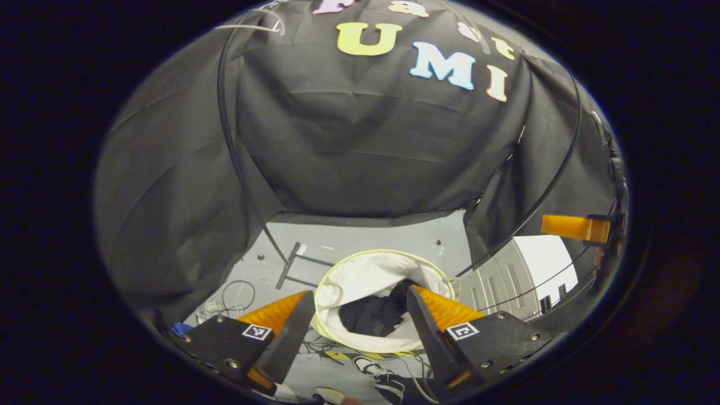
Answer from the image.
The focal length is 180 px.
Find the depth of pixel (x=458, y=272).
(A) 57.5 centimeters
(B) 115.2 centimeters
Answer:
(B)
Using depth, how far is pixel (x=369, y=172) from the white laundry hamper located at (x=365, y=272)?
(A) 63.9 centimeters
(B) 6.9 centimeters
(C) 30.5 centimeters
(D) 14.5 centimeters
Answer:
(A)
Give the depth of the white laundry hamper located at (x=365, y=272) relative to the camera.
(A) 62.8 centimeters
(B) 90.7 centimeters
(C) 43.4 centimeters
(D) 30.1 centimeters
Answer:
(A)
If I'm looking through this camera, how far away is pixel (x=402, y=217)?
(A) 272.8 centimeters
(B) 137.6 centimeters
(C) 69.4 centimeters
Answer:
(B)
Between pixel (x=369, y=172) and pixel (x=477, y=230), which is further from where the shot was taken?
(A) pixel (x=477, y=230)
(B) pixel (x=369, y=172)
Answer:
(A)
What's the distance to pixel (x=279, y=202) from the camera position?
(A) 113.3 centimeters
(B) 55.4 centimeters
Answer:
(A)
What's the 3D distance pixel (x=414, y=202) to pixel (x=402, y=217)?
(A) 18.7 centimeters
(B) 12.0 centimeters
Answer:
(A)
